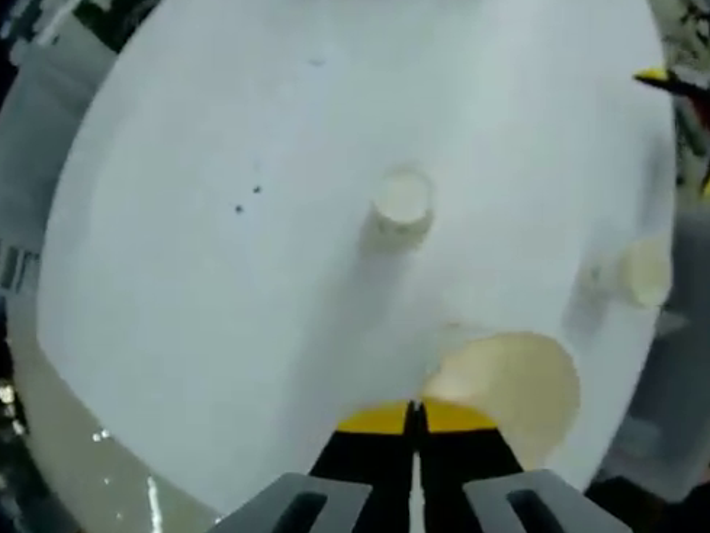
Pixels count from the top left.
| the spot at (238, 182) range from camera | 37.4 cm |
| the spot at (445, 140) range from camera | 34.2 cm |
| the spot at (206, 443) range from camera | 36.8 cm |
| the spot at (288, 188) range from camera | 36.4 cm |
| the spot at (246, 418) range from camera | 36.0 cm |
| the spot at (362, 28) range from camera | 36.6 cm |
